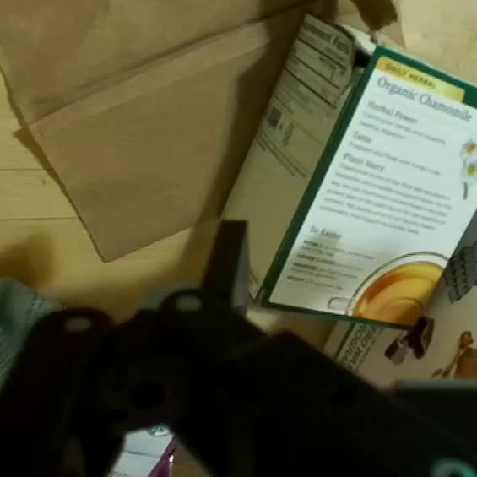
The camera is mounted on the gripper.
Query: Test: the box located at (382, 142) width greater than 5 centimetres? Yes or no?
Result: yes
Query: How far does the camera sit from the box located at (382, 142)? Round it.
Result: around 23 centimetres
